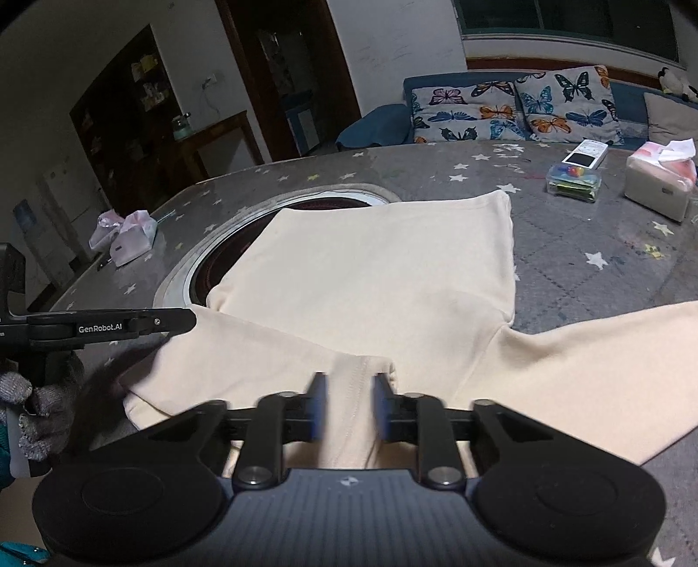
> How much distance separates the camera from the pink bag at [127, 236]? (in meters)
0.478 m
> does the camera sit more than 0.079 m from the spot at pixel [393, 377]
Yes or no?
yes
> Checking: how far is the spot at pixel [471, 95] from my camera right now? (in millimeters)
1441 mm
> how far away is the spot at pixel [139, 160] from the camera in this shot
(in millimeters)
2923 mm
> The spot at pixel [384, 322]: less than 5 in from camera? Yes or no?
no
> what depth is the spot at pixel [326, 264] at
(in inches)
11.8 in
